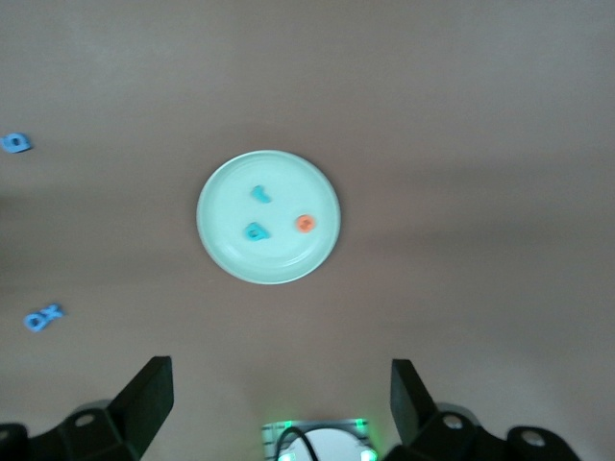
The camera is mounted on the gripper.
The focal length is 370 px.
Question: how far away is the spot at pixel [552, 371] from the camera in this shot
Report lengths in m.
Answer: 0.649 m

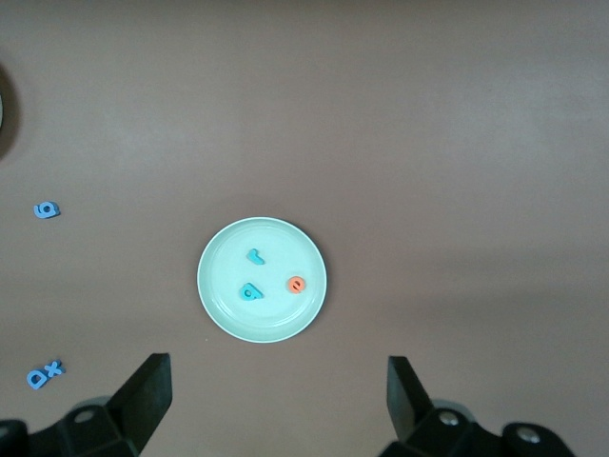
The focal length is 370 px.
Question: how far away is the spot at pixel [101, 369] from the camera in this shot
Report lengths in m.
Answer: 0.619 m

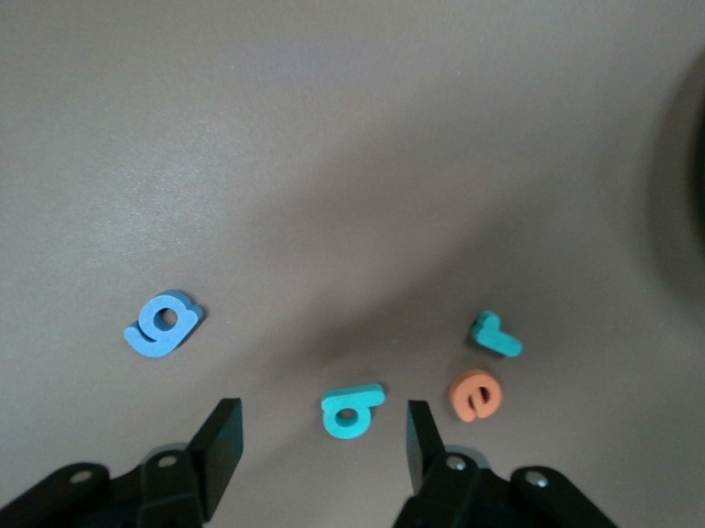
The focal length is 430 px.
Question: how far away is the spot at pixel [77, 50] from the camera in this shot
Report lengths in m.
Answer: 0.186 m

